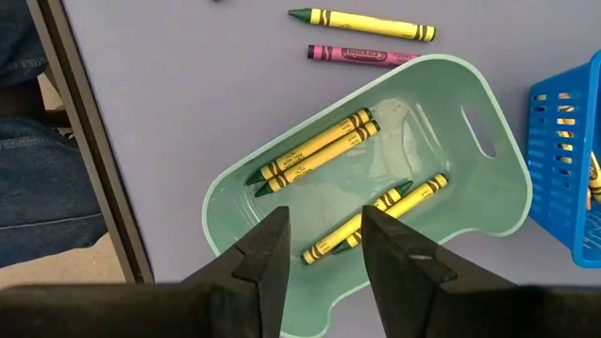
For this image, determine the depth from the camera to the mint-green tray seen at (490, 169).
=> About 172 mm.
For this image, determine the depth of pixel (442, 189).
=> About 207 mm.
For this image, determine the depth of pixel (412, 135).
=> About 205 mm.
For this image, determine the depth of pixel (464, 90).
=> About 155 mm.
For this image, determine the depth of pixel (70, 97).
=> About 201 mm.
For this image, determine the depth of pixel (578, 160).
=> About 155 mm.
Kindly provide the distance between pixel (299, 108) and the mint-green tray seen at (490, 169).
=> About 119 mm.
